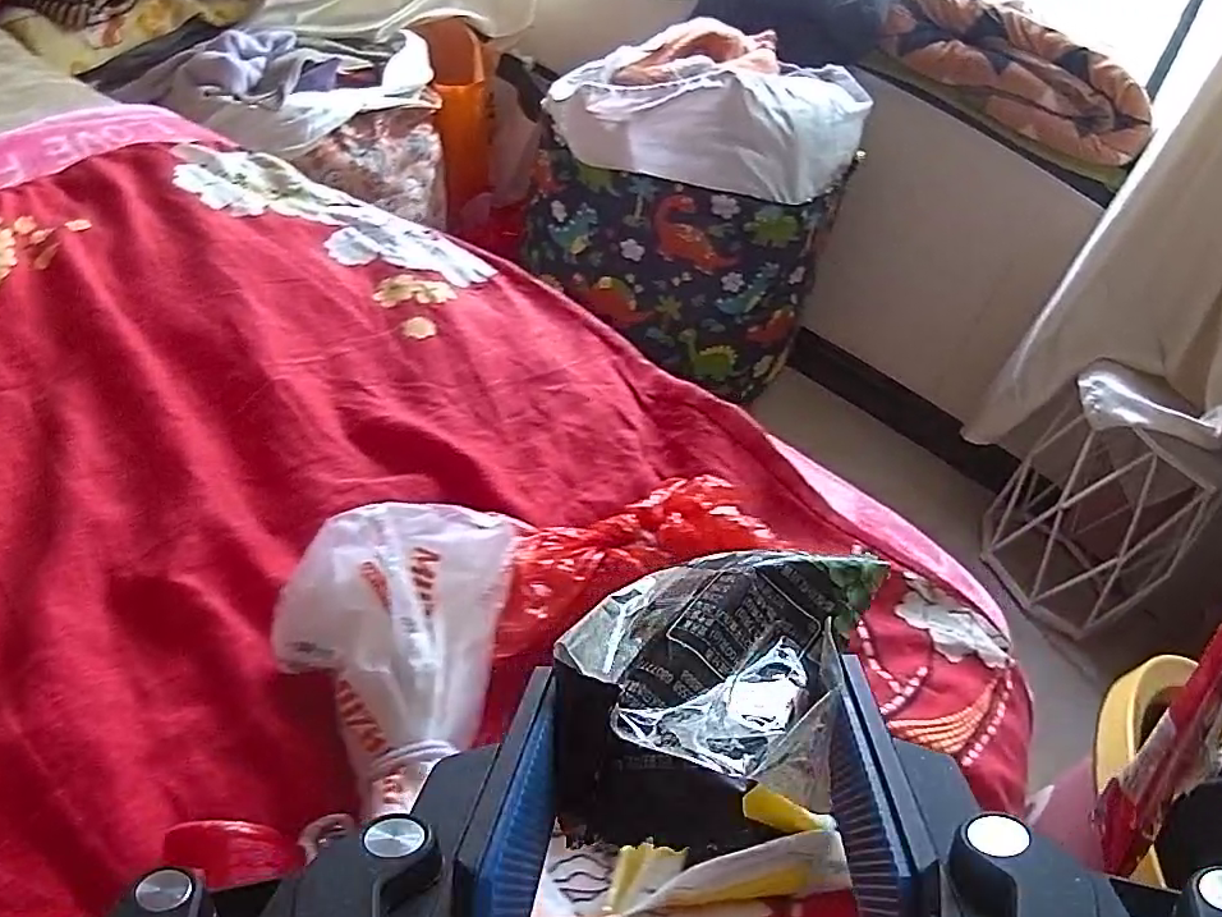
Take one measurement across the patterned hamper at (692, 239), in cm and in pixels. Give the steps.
Actual size ≈ 48.6 cm
Edge pixels: (534, 181), (809, 283)
Size in pixels = √((809 − 534)² + (283 − 181)²) = 293 px
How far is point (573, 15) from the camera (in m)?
1.443
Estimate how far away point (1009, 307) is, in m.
1.396
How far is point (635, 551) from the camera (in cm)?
27.3
